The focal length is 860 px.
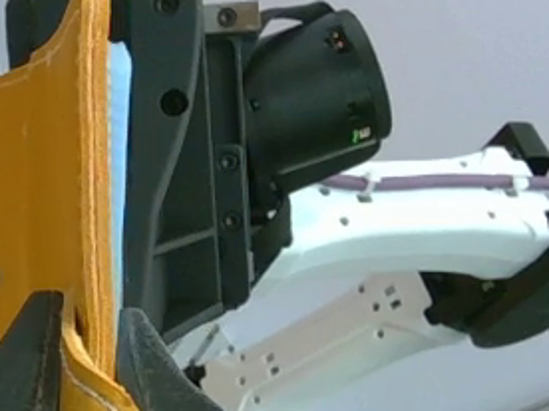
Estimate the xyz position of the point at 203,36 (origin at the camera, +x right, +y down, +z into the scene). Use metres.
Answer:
(-0.021, -0.049, 0.251)

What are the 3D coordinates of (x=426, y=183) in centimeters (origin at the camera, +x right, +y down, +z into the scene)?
(7.8, -1.2, 48.5)

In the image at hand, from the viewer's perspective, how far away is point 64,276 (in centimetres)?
13.3

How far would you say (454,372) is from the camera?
98.5 centimetres

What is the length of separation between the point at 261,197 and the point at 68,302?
239 millimetres

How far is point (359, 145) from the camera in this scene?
0.356 metres

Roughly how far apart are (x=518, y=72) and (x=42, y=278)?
0.798 meters

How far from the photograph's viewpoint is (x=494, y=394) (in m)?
0.981

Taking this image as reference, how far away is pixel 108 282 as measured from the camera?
125mm

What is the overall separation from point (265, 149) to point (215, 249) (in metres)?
0.090

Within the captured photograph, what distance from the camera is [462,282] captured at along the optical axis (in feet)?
1.864

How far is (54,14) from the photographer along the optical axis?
0.244 metres

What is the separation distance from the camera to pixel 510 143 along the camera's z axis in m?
0.533

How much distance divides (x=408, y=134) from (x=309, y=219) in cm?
51.2

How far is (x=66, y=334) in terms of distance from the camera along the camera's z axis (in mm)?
114

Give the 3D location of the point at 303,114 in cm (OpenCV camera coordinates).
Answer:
(0.9, -3.5, 34.1)

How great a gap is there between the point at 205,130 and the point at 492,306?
0.339 meters
